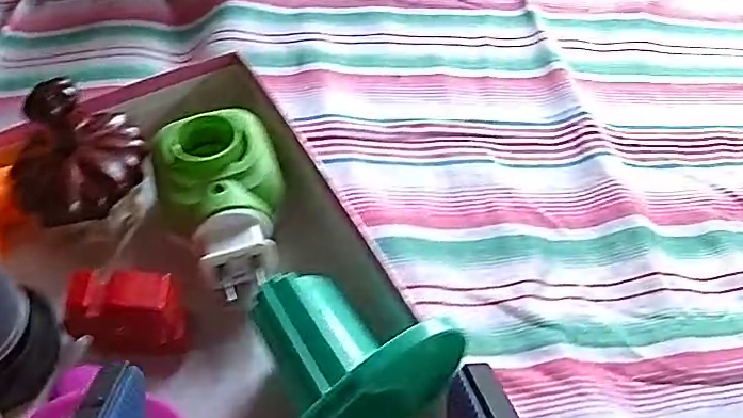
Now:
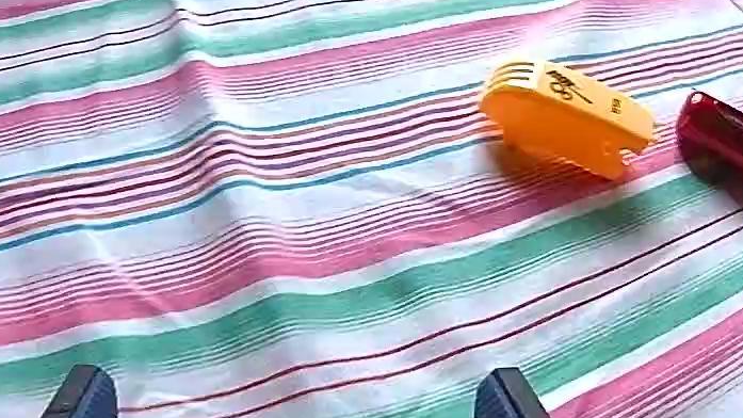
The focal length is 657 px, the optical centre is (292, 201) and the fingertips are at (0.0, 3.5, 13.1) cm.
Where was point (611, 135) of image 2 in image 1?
out of view
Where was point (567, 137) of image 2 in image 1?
out of view
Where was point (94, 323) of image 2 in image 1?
[512, 224]
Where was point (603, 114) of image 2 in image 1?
out of view
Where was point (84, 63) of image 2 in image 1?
[471, 53]
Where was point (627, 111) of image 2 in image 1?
out of view
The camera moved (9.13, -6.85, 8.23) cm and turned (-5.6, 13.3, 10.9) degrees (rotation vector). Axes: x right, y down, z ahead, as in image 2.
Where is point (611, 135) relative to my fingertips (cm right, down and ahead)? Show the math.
In image 1: out of view, so can't triangulate
Depth ≈ 22.7 cm
Right of the camera ≈ 12.1 cm
Down from the camera ≈ -2.5 cm
From the fingertips = (right, down, depth) − fingertips = (12.1, -2.5, 22.7) − (0.0, 3.5, 13.1) = (12.1, -6.0, 9.6) cm
Is that point where the fingertips would close? no
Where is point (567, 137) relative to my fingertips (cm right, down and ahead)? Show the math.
In image 1: out of view, so can't triangulate
Depth ≈ 23.7 cm
Right of the camera ≈ 10.6 cm
Down from the camera ≈ -2.5 cm
From the fingertips = (right, down, depth) − fingertips = (10.6, -2.5, 23.7) − (0.0, 3.5, 13.1) = (10.6, -6.0, 10.6) cm
Is that point where the fingertips would close? no
